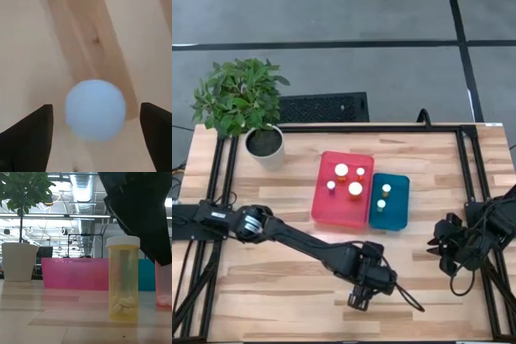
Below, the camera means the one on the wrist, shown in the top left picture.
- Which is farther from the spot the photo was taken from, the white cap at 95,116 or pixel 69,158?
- That's pixel 69,158.
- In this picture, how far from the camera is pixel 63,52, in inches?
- It's roughly 6 in from the lens.
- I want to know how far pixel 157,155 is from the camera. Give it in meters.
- It's 0.09 m away.
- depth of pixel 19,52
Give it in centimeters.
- 15 cm.
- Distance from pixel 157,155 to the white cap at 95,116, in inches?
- Straight line: 1 in.
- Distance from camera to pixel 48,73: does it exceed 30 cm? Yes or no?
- no
